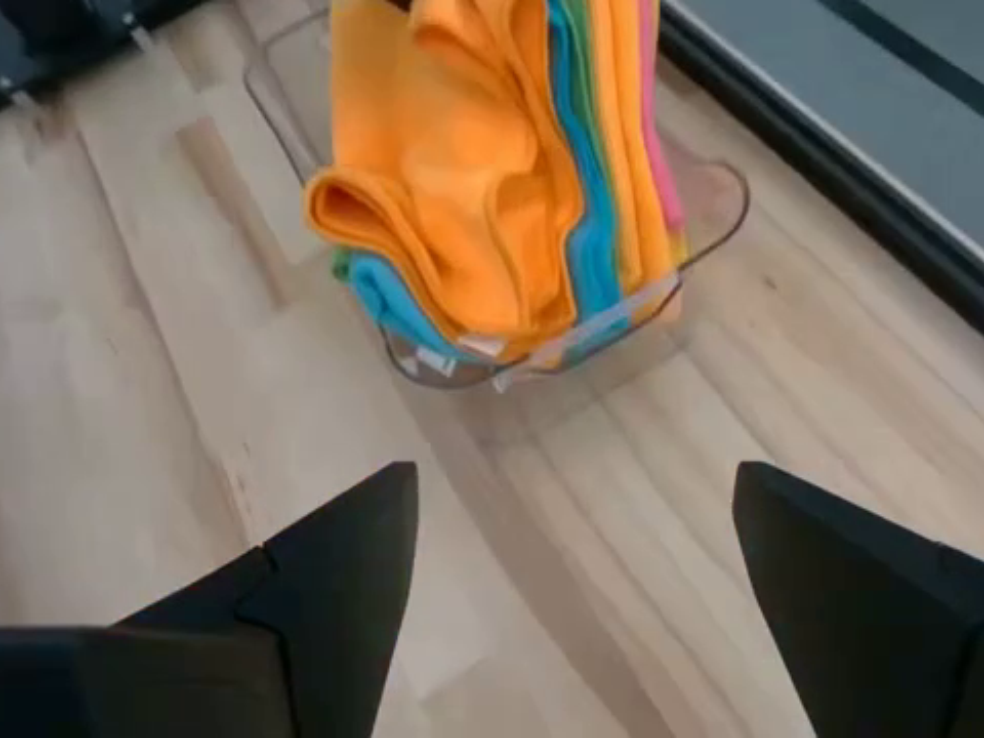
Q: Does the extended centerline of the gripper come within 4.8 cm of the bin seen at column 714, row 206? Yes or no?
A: No
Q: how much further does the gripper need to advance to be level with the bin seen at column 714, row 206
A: About 33.6 cm
